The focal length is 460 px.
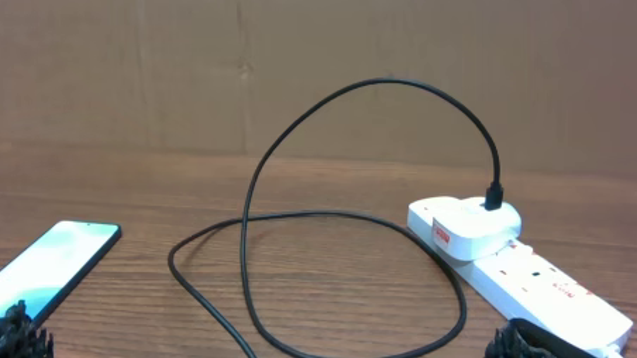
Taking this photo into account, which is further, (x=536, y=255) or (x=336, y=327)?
(x=536, y=255)

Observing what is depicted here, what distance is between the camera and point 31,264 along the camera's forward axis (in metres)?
0.396

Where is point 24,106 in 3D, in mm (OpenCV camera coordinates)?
(-452, -112, 662)

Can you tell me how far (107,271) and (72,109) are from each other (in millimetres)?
361

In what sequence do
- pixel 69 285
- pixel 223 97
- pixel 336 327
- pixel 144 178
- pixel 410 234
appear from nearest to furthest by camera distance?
1. pixel 336 327
2. pixel 69 285
3. pixel 410 234
4. pixel 144 178
5. pixel 223 97

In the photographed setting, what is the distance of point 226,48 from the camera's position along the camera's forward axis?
59.6 centimetres

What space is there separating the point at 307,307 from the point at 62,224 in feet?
0.916

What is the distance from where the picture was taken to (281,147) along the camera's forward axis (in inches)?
25.42

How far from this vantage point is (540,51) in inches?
22.01

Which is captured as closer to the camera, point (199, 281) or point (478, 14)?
point (199, 281)

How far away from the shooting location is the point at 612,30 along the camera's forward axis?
541mm

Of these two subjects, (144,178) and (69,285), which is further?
(144,178)

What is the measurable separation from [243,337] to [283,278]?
7.6 cm

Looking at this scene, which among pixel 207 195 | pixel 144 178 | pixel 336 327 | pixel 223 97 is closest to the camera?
pixel 336 327

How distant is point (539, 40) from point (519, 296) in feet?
1.109

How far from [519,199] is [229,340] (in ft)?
1.222

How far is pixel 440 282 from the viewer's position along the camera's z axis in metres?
0.404

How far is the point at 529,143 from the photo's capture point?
0.606m

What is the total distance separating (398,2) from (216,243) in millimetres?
353

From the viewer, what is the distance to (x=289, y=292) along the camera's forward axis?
1.266 feet

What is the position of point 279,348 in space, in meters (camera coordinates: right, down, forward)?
(-0.029, 0.123, 0.331)

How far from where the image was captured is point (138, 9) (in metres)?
0.586

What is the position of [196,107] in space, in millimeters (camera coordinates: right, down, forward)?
(-173, -101, 634)
